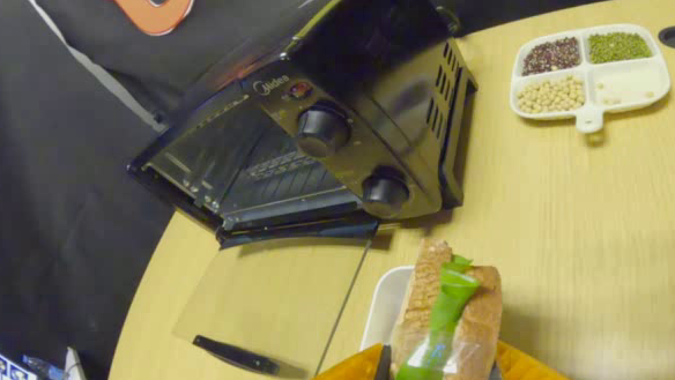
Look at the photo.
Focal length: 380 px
Q1. How much further away from here is the point at 672,201 than the point at 417,366?
A1. 2.3 in.

Q2. How much further away from here is the point at 206,21 than the point at 417,97?
A2. 17.3 in.

Q3. How much further away from here is the point at 599,192 than the point at 427,358?
A3. 4.2 in.

Q4. In three-dimensional space, how far apart are the point at 383,313 and the point at 417,97?
A4. 7.4 in.

Q5. Please determine how far apart the point at 417,366 and the point at 672,201 are.
A5. 8.5 in.

